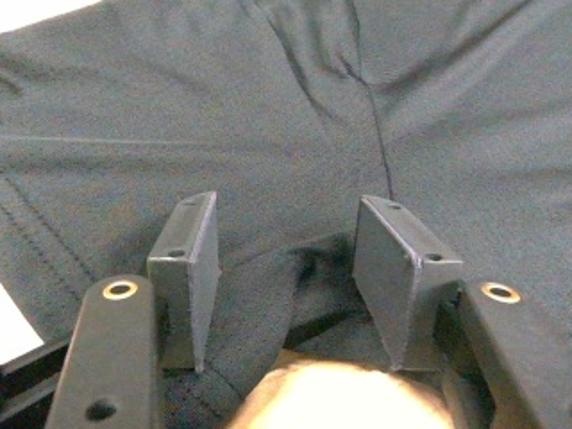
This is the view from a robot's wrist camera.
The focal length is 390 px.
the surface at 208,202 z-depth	9.3 centimeters
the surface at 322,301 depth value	9.9 centimeters
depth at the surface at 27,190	10.6 centimeters
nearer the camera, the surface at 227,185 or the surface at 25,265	the surface at 25,265
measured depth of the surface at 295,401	8.2 centimeters
